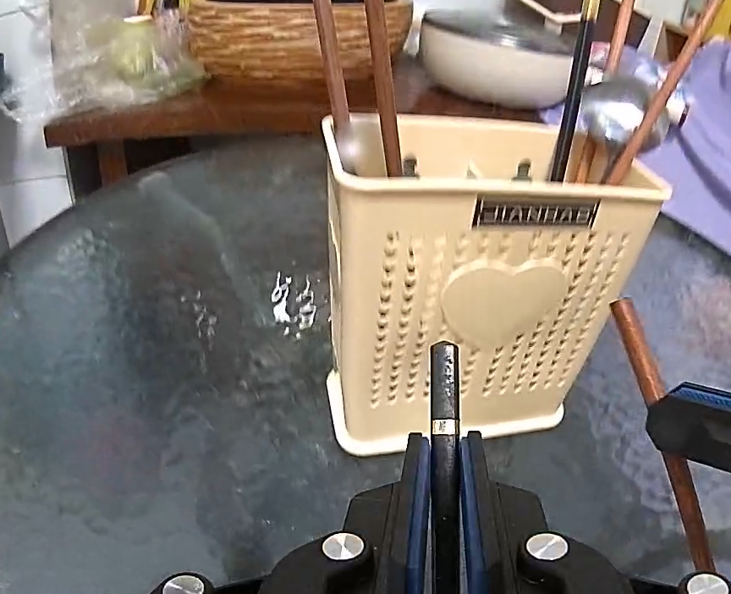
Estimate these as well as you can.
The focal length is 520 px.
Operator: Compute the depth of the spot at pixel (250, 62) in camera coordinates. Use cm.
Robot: 70.5 cm
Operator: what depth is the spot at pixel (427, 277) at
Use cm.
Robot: 19.8 cm
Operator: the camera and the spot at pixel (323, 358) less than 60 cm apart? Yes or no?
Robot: yes
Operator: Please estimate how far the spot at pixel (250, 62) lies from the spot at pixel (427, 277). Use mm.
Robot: 643 mm
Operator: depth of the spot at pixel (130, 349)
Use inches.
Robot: 12.6 in
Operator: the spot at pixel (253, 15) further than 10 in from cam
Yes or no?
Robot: yes
